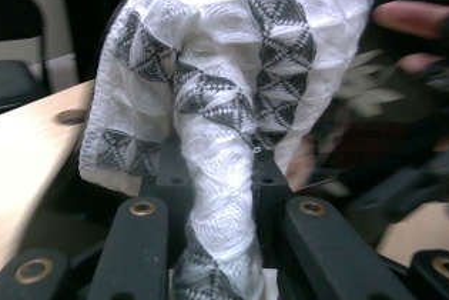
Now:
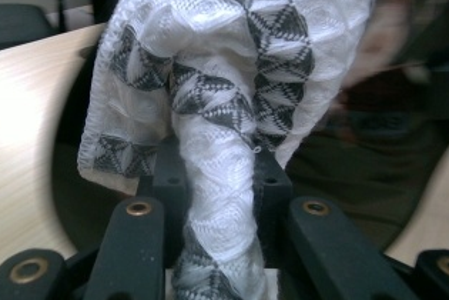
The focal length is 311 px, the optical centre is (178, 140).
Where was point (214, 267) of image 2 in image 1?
moved
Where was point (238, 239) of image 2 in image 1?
moved
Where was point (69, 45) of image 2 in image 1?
[49, 109]
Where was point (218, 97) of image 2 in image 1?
moved
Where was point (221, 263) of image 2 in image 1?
moved
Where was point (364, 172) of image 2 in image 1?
hidden
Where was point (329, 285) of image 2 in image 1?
on the gripper
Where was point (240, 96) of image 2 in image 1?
moved
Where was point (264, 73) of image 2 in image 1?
moved
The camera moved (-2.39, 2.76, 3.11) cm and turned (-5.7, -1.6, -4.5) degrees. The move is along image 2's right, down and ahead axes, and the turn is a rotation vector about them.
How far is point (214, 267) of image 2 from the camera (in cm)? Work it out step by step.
Same point in image 1: it moved, so can't triangulate
Depth by eye ~ 7.0 cm
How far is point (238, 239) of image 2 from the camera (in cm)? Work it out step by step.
Same point in image 1: it moved, so can't triangulate
Depth by eye ~ 7.2 cm
